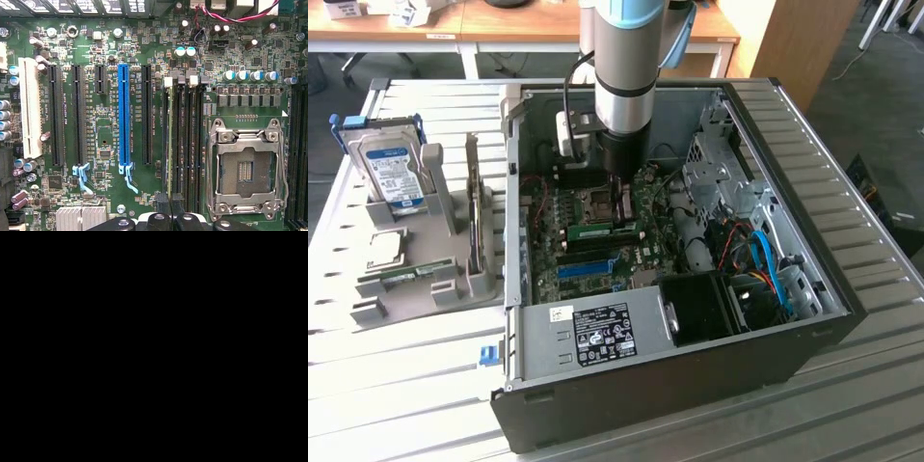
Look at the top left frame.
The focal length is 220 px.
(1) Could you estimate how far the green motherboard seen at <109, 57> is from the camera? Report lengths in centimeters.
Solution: The camera is 19.6 cm from the green motherboard seen at <109, 57>.
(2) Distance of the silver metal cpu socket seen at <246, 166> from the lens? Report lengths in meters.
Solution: About 0.206 m from the camera.
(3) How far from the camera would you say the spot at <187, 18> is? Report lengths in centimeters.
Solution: It's roughly 19.7 cm from the lens.
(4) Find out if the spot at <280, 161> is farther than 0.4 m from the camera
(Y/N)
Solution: N
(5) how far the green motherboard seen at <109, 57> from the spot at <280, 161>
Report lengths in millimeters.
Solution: Best guess: 191 mm.
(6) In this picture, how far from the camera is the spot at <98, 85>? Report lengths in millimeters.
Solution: It's 191 mm away.
